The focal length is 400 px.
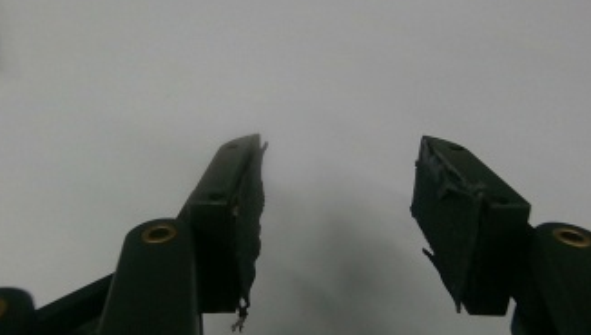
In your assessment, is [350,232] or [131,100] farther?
[131,100]

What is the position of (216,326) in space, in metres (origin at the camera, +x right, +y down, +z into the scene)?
(-0.026, 0.052, 0.132)

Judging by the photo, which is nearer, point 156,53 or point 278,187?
point 278,187

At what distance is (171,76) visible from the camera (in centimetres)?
18.9

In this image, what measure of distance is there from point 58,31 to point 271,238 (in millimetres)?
156

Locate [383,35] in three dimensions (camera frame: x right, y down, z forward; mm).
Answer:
(50, -76, 221)

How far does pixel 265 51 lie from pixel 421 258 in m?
0.13

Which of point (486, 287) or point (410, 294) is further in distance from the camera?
point (410, 294)

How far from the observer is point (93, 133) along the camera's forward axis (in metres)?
0.17

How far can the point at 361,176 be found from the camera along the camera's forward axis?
0.17m

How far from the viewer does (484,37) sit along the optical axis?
0.753 feet

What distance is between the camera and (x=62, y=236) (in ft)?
0.47

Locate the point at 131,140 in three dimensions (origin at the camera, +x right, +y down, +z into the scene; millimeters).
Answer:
(-69, -12, 167)

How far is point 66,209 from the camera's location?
14.9cm

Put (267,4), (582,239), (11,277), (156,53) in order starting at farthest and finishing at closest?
(267,4)
(156,53)
(11,277)
(582,239)

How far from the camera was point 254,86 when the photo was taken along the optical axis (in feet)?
0.63

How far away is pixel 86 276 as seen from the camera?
0.14 meters

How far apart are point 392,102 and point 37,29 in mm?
184

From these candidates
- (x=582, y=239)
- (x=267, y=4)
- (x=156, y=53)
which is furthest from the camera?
(x=267, y=4)

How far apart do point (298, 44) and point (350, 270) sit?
0.12 m

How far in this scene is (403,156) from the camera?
176 millimetres

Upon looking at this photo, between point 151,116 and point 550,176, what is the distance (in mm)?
182
